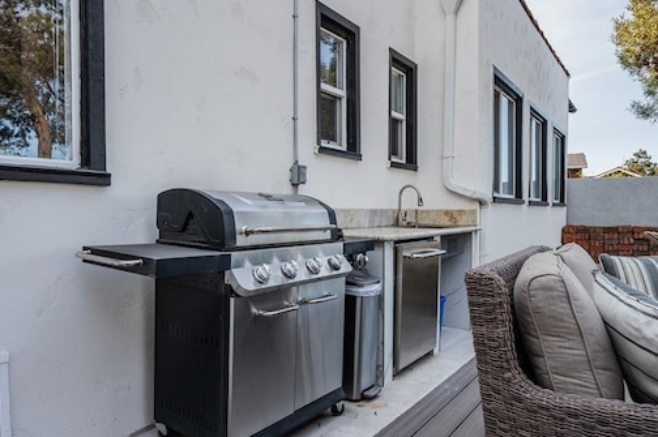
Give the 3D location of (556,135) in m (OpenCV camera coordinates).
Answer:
(4.83, -1.77, 9.12)

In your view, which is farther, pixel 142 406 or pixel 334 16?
pixel 334 16

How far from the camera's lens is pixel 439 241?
3.66 meters

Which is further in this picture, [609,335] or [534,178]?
[534,178]

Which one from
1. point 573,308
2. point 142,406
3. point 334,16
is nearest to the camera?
point 573,308

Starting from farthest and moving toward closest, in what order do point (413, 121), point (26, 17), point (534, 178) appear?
point (534, 178), point (413, 121), point (26, 17)

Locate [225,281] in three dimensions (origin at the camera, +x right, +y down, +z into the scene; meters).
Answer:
(-0.45, 0.27, 1.81)

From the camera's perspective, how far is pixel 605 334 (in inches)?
52.5

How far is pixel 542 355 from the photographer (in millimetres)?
1356

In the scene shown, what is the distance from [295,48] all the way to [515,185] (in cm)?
445

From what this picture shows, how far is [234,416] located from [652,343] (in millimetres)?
1568

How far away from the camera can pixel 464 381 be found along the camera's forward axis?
10.2 feet

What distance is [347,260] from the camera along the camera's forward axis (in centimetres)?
264

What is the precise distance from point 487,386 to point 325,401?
1.23 meters

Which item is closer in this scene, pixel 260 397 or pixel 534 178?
pixel 260 397

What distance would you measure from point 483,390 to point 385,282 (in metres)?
1.60

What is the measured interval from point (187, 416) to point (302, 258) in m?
0.95

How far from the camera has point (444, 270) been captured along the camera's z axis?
473 centimetres

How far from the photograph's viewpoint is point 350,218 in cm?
393

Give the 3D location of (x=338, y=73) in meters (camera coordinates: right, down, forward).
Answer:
(0.09, -1.38, 4.03)

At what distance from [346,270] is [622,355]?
1348 mm

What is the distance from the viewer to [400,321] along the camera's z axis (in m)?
3.15

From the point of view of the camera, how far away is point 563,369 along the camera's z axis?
1319 millimetres
